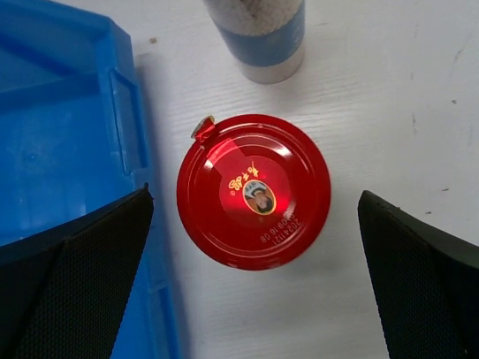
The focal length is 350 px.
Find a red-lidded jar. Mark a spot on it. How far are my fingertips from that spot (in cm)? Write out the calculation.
Where the fingertips would meet: pixel (254, 198), depth ≈ 14.9 cm
Red-lidded jar: pixel (254, 187), depth ≈ 14.4 cm
Ahead = object depth − fingertip depth = 14.4 − 14.9 = -0.5 cm
Right of the fingertips ≈ 0.0 cm
Down from the fingertips ≈ -0.5 cm
Total distance = √(ahead² + right² + down²) = √((-0.5)² + 0.0² + (-0.5)²) = 0.7 cm
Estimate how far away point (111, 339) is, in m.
0.114
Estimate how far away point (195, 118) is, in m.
0.289
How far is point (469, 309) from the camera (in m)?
0.066
